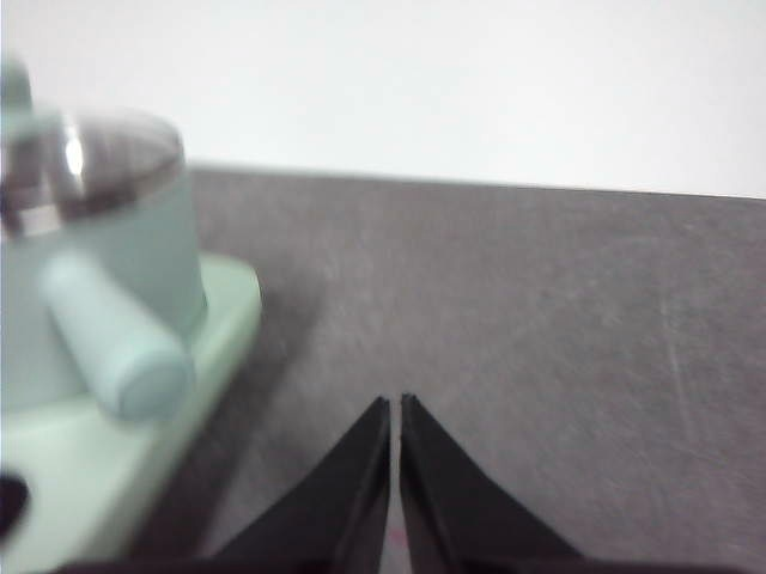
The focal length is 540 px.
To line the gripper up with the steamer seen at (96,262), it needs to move 12.5 centimetres to the left.
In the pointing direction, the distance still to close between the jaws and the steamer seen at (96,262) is 11.3 centimetres.
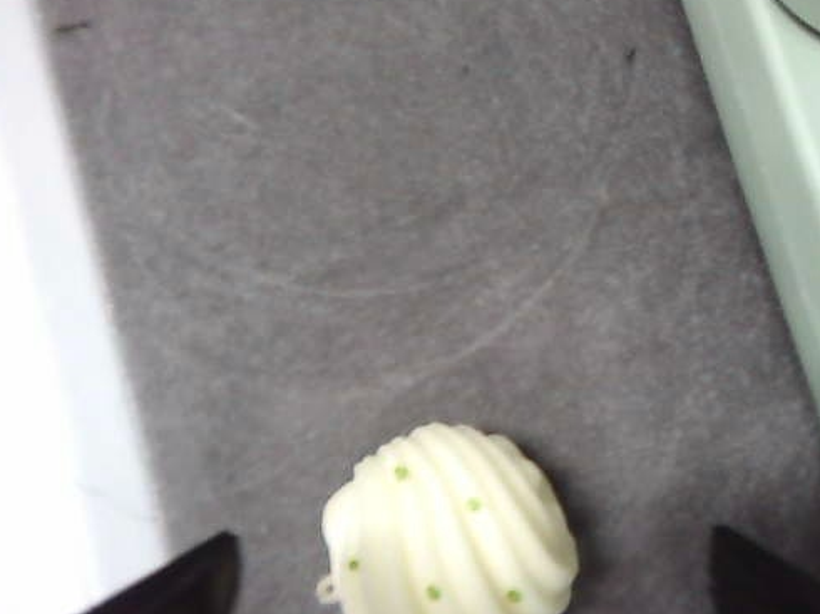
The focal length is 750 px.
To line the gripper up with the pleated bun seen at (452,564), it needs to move 0.5 centimetres to the left.
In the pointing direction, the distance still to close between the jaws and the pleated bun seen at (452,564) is 2.4 centimetres.
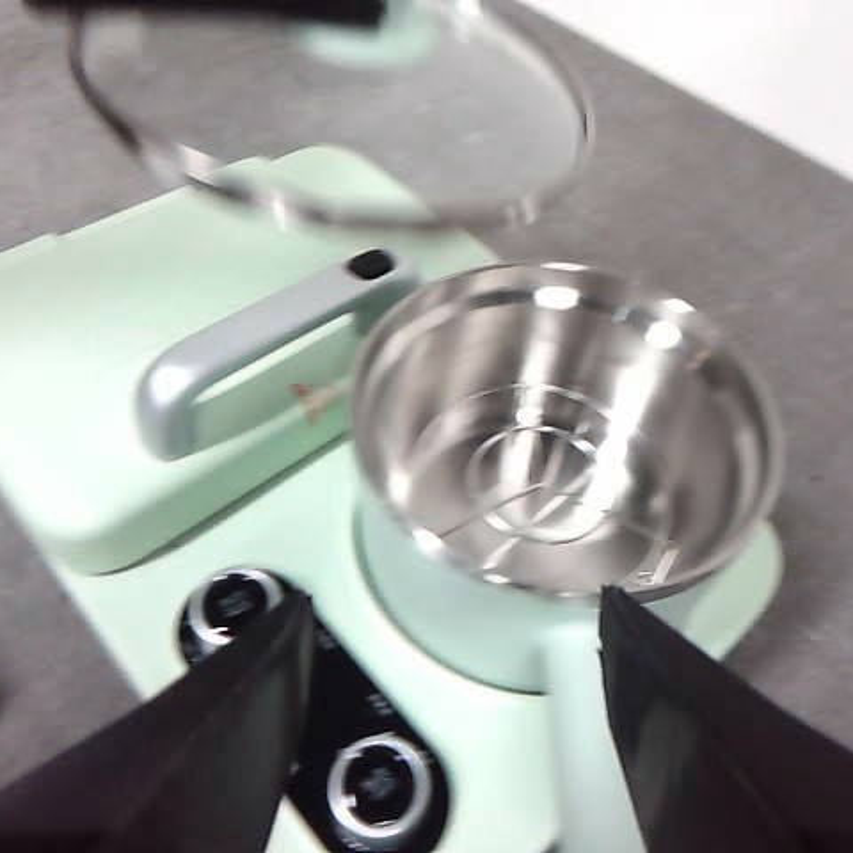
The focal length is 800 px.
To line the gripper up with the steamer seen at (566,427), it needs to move 4.9 centimetres to the right.
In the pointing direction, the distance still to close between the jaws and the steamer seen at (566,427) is 22.7 centimetres.
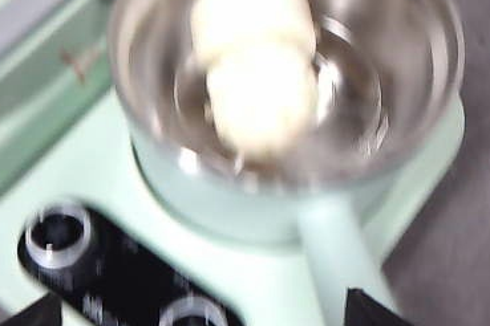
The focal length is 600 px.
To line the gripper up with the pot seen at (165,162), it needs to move 1.6 centimetres to the left.
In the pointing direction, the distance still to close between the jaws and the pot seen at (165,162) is 13.6 centimetres.
